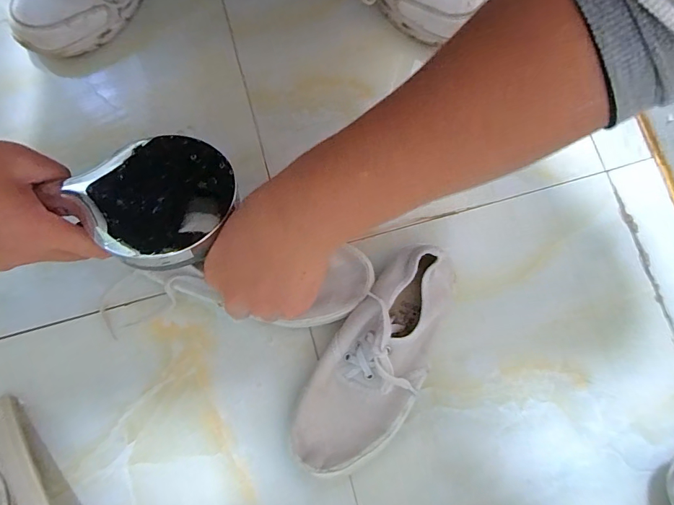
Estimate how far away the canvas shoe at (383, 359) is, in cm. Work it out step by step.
Edge pixels: (438, 247), (317, 474)
Real size across the line of sight ≈ 20.2 cm
Size in pixels = √((438 - 317)² + (474 - 247)²) = 257 px
Focal length ≈ 400 px
Depth = focal length × real size / size in pixels = 400 × 20.2 / 257 = 31.4 cm
